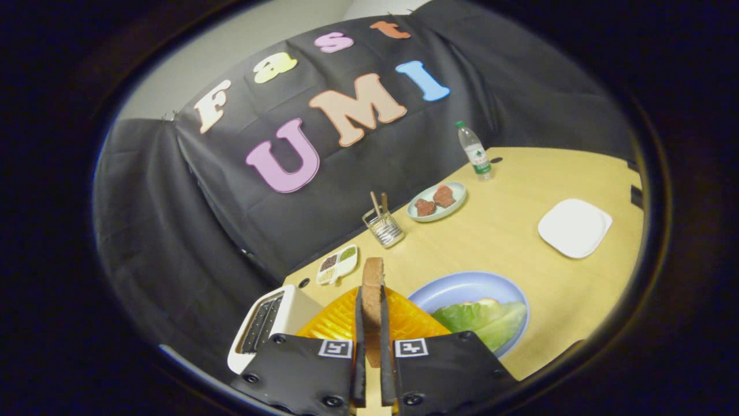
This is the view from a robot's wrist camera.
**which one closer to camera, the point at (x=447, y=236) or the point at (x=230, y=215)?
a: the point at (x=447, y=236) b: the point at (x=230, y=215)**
a

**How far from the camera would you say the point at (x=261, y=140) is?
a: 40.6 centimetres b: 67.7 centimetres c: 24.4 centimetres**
b

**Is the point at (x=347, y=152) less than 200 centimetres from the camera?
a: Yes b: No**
a

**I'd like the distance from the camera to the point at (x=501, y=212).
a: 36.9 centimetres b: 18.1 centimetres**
a

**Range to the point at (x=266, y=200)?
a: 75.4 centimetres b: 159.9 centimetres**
a

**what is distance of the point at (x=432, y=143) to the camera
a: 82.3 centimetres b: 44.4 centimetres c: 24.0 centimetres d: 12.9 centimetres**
a

